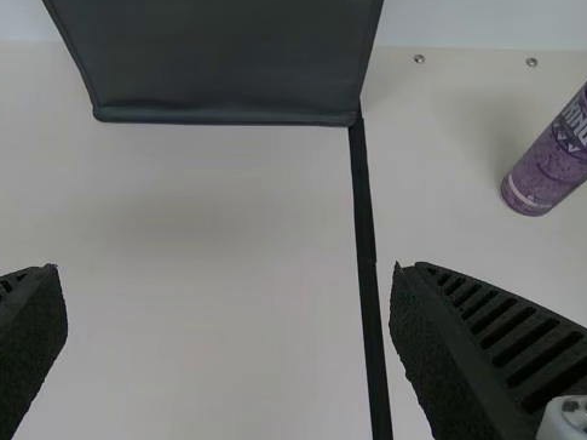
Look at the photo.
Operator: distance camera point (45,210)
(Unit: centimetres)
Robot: 47.5
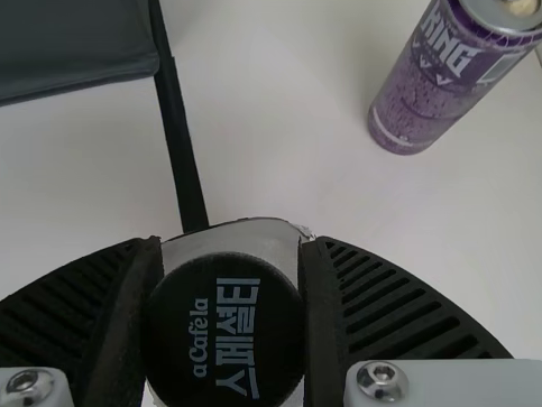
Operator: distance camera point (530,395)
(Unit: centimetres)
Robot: 6.0
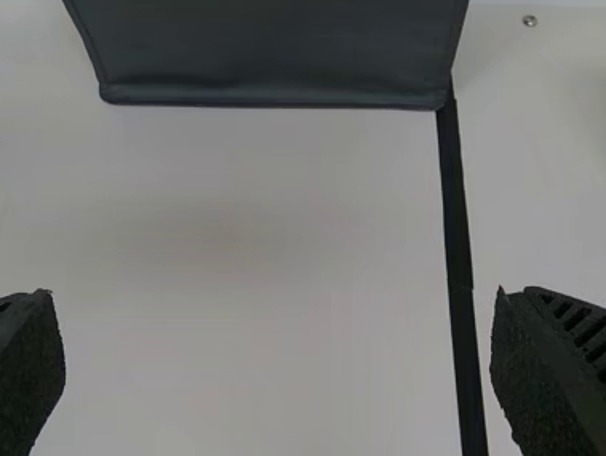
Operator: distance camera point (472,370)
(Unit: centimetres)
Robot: 43.4
